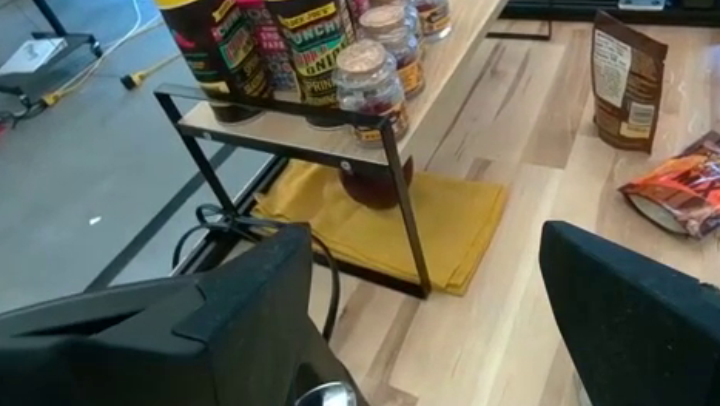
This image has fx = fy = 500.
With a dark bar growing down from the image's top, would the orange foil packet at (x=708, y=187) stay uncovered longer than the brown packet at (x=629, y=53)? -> yes
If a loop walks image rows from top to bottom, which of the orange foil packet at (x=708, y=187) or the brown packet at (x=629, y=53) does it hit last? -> the orange foil packet
